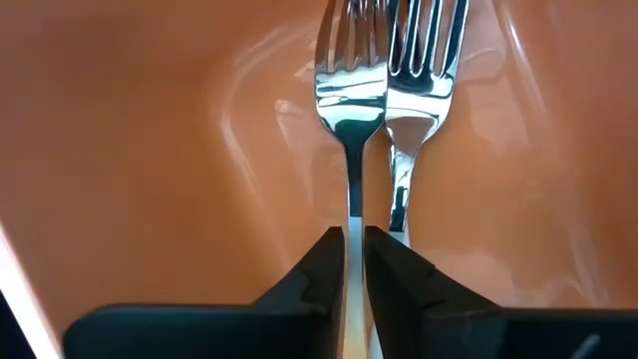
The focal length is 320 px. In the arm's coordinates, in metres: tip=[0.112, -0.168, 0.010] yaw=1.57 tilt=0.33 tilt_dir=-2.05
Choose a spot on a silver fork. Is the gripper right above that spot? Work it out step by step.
Silver fork: pixel (350, 90)
Where the gripper would land: (361, 222)
Offset right in the picture ≈ -0.004 m
Offset up in the picture ≈ 0.050 m
Picture right, in the arm's axes = (cos(yaw), sin(yaw)) = (cos(1.57), sin(1.57)) = (0.001, 1.000)
Picture up, in the arm's axes = (-sin(yaw), cos(yaw)) = (-1.000, 0.001)
Move = offset right · picture right + offset up · picture up = -0.004 · (0.001, 1.000) + 0.050 · (-1.000, 0.001) = (-0.050, -0.004) m
Target = tip + move = (0.112, -0.168) + (-0.050, -0.004) = (0.062, -0.172) m
Length of the move = √((-0.050)² + (-0.004)²) = 0.050 m
Lined up (within 0.02 m)? 0.050 ≥ 0.02, so no
